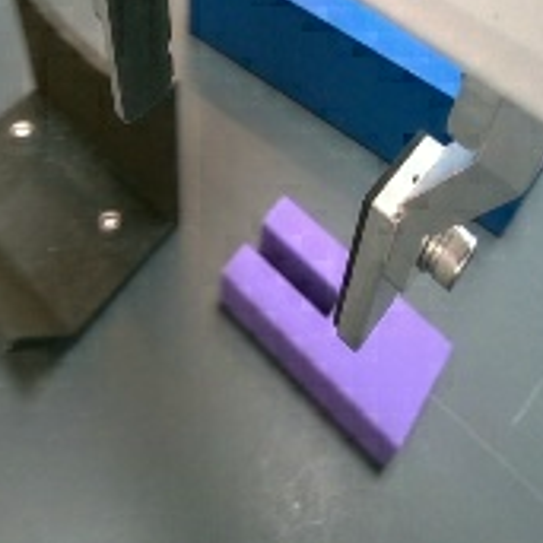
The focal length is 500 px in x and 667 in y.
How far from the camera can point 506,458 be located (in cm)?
24.2

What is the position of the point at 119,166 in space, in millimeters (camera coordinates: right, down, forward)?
(-87, -45, 275)

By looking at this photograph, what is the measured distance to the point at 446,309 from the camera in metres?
0.274

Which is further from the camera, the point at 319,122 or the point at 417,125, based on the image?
the point at 319,122

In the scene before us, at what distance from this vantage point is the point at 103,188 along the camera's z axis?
0.883 feet

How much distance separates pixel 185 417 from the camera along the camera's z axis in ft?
0.744

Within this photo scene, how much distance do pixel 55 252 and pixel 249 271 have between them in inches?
3.98

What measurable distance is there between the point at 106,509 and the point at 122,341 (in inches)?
2.43

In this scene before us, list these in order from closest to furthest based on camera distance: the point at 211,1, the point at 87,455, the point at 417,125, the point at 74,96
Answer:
the point at 87,455 → the point at 74,96 → the point at 417,125 → the point at 211,1

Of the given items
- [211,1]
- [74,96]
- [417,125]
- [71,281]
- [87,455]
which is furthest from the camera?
[211,1]

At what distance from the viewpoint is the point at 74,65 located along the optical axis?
251 mm

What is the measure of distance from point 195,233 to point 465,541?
6.74 inches

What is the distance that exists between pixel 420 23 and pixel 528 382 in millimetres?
227

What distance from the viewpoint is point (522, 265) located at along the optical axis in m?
0.295

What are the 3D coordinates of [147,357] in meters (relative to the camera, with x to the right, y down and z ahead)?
(-0.061, 0.032, 0.237)

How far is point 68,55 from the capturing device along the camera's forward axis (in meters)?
0.250

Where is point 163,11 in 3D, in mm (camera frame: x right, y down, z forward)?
(-34, -62, 155)

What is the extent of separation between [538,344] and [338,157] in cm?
13.4

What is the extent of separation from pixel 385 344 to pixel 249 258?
7.1 centimetres

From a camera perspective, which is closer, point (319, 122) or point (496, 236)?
point (496, 236)

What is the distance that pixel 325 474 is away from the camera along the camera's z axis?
225 mm

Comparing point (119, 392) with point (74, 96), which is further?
point (74, 96)

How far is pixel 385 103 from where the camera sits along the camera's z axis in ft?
0.969
